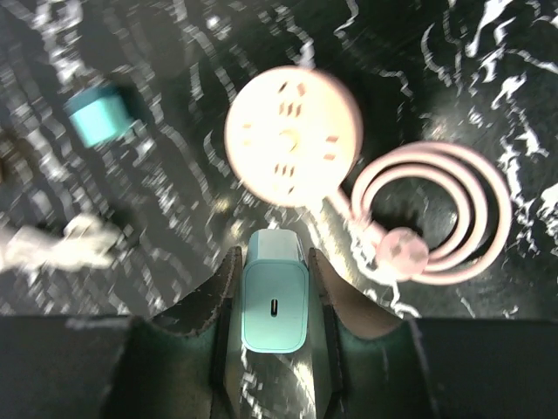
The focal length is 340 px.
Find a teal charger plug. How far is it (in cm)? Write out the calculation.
Pixel: (274, 290)
Edge pixels: (274, 230), (274, 353)
Apparent span = 353 - 230 = 123 px
Physical span: about 5.3 cm
Depth = focal length * physical span / apparent span = 340 * 5.3 / 123 = 14.7 cm
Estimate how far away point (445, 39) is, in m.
0.22
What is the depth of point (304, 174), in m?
0.26
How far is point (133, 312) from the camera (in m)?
0.43
